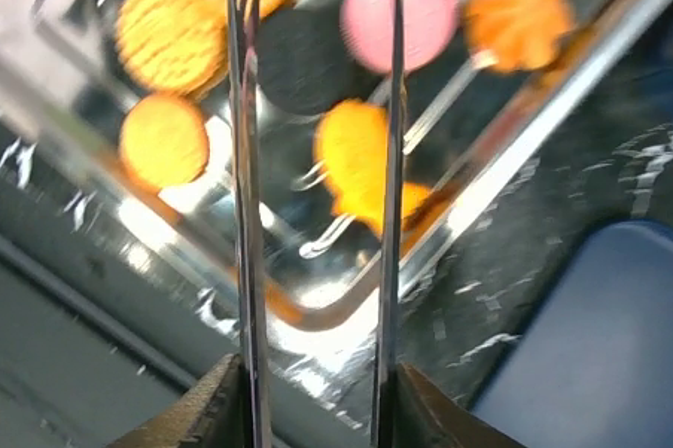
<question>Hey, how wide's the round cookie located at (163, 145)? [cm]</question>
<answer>4.3 centimetres</answer>
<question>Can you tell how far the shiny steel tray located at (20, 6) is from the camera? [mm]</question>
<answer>269 millimetres</answer>
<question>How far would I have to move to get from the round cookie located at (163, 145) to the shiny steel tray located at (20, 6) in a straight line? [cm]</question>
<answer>9.5 centimetres</answer>
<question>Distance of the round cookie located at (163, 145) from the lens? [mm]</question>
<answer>267 millimetres</answer>
